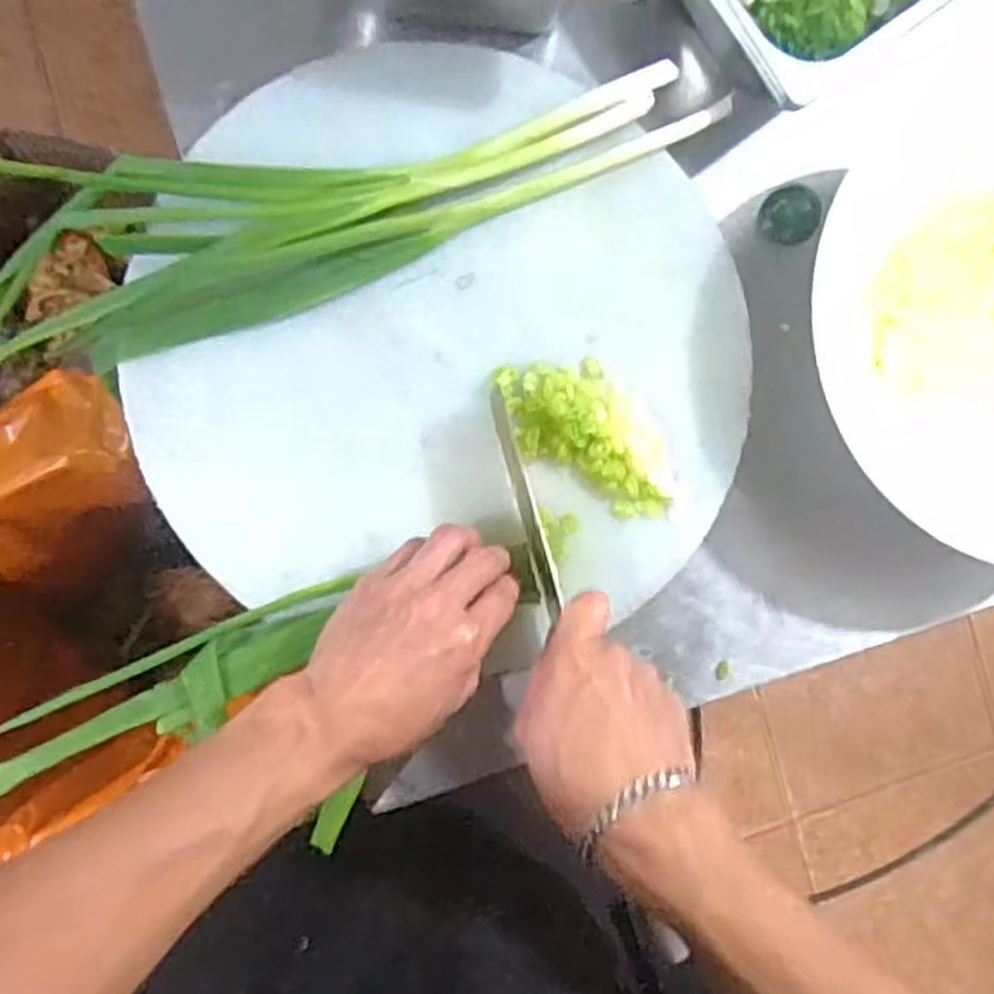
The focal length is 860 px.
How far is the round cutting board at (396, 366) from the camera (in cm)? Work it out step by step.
Endpoints: (120, 366), (751, 366)
Real span ≈ 37.5 cm
Span in the image = 751 - 120 = 631 px
Distance = focal length · real span / span in the image = 860 · 37.5 / 631 = 51.1 cm
